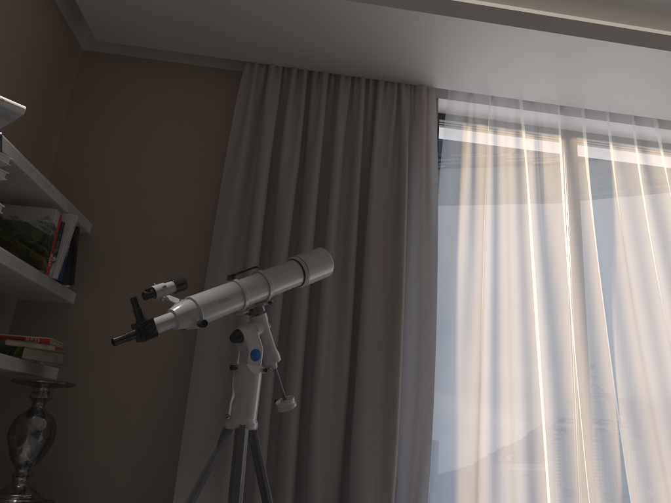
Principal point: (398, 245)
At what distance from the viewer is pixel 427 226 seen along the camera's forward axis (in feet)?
9.15

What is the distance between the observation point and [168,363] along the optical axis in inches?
99.1

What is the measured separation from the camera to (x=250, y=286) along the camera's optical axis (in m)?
1.89

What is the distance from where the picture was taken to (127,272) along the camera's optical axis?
2.60 metres

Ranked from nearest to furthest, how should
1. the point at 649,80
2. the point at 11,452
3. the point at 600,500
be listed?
the point at 11,452 → the point at 600,500 → the point at 649,80

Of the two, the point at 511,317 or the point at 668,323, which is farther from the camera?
the point at 668,323

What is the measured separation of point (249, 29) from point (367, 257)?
119 centimetres

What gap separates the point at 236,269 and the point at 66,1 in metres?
1.48

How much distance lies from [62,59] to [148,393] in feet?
5.26

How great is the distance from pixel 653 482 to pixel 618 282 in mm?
940

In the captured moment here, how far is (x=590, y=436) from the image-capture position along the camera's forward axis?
2715 millimetres

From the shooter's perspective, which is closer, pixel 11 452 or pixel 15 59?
pixel 11 452

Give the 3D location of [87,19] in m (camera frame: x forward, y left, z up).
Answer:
(2.68, 1.45, 1.05)

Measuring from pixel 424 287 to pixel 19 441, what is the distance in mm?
1672

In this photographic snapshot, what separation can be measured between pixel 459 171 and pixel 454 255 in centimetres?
45

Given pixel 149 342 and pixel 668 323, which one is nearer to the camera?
pixel 149 342

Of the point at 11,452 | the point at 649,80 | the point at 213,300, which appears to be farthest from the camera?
the point at 649,80

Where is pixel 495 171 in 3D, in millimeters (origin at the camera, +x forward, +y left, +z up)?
(3013, -506, 390)

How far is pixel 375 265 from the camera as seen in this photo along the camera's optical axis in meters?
2.62

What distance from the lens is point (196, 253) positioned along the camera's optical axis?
2.68 metres

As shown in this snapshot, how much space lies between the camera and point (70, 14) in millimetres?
2726

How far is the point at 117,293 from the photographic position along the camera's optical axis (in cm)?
257

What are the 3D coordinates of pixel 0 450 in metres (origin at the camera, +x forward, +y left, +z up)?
(2.31, 1.60, -0.82)
